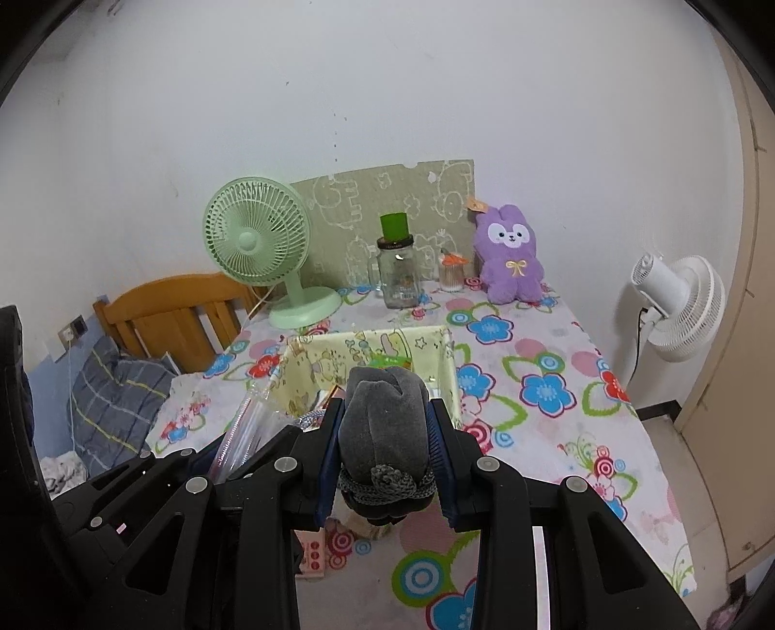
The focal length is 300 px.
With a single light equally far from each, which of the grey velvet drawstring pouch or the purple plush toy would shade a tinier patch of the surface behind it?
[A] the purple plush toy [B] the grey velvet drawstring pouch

B

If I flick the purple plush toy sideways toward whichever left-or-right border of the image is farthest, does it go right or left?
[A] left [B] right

A

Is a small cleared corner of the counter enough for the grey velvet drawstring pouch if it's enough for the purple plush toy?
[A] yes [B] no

A

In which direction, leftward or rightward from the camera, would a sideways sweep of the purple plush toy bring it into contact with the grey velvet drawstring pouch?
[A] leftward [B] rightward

A

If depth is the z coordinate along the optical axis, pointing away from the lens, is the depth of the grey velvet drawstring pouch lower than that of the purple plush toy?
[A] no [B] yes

B

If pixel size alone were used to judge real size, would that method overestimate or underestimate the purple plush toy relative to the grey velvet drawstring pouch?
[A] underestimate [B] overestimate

A

